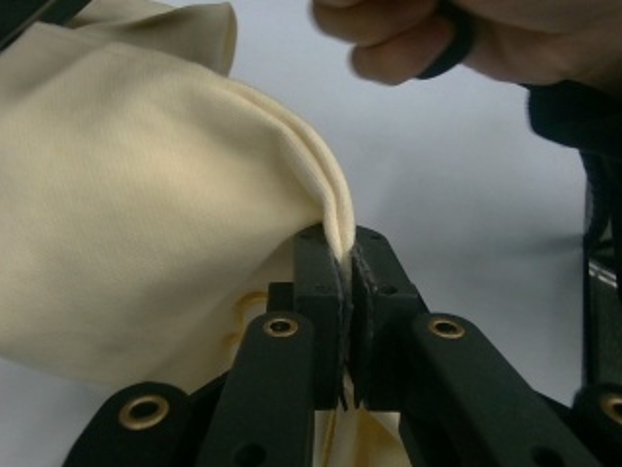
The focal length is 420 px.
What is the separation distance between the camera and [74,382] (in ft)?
0.574

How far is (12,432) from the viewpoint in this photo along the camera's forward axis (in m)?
0.159

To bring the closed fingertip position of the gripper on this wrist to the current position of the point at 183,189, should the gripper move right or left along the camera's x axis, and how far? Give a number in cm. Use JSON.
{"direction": "left", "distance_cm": 3.9}

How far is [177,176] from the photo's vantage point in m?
0.107

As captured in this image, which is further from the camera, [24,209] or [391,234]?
[391,234]

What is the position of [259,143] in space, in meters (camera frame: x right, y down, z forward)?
(-0.013, -0.023, 0.108)

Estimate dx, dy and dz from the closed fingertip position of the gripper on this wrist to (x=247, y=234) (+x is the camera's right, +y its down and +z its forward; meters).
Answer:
(-0.024, -0.007, 0.001)

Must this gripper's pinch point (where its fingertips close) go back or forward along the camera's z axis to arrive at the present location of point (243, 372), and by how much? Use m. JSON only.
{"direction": "back", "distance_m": 0.053}

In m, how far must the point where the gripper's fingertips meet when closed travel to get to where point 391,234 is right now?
0.160

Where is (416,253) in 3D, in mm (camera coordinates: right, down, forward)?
(65, 13, 262)

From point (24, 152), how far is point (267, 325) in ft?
0.279

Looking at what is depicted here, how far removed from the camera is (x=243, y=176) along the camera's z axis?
0.372 feet

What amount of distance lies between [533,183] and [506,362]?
0.311 metres

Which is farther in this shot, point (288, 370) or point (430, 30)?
point (430, 30)

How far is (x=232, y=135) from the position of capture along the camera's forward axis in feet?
0.354

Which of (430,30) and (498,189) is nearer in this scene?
(430,30)

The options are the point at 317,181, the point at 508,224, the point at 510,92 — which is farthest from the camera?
the point at 510,92

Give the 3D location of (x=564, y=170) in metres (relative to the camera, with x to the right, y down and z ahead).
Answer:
(0.211, -0.053, 0.355)

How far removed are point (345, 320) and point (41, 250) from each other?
0.264 feet

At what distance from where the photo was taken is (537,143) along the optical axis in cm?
37.2

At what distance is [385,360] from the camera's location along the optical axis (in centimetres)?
8.1

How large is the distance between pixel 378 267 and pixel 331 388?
2.6 centimetres

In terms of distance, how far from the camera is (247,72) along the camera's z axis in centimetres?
34.3

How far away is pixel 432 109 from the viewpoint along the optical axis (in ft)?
1.209

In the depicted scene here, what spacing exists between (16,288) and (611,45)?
0.597 ft

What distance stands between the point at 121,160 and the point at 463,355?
0.088 metres

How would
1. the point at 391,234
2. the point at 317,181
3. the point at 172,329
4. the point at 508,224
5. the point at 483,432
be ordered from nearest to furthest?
the point at 483,432
the point at 317,181
the point at 172,329
the point at 391,234
the point at 508,224
